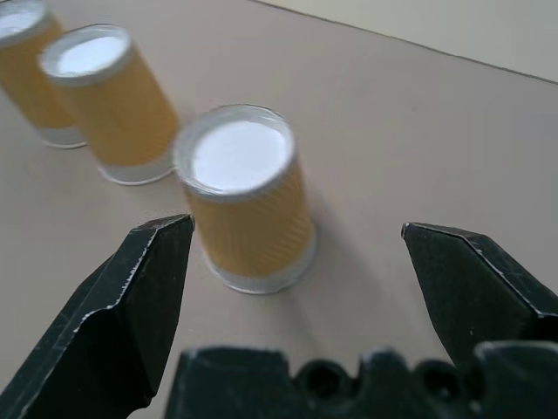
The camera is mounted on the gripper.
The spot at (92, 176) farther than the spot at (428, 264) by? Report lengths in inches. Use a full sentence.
Subtracting the depth of the spot at (428, 264) from that of the spot at (92, 176) gives 6.2 inches.

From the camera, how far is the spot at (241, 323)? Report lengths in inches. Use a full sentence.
From where the picture was taken, the spot at (241, 323) is about 7.2 inches away.

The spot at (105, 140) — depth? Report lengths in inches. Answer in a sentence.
The camera's distance to the spot at (105, 140) comes out to 8.5 inches.

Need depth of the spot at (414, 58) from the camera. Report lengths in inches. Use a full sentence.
The estimated depth of the spot at (414, 58) from the camera is 11.7 inches.

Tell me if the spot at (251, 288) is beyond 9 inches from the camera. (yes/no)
no

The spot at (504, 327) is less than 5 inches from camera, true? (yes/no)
yes

